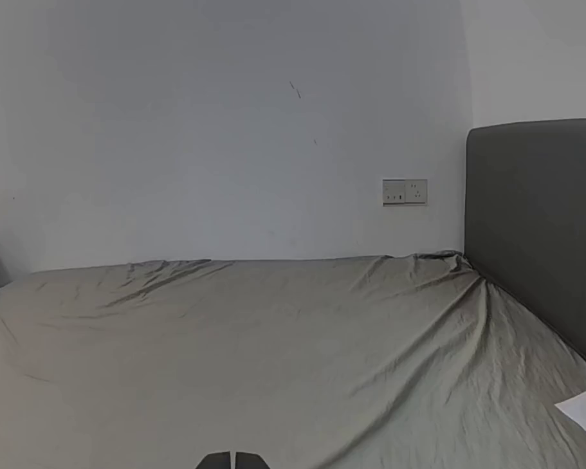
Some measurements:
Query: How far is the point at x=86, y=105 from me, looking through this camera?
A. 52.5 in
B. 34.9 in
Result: A. 52.5 in
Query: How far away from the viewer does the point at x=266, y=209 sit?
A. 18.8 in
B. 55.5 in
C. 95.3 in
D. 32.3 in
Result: B. 55.5 in
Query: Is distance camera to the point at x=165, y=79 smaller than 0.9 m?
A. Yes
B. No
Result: B. No
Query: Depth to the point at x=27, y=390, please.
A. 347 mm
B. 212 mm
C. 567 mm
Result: C. 567 mm
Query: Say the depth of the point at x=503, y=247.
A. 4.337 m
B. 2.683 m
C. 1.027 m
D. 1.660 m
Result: C. 1.027 m
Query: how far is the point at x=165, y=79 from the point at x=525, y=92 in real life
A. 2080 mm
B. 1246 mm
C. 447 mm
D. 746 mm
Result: B. 1246 mm
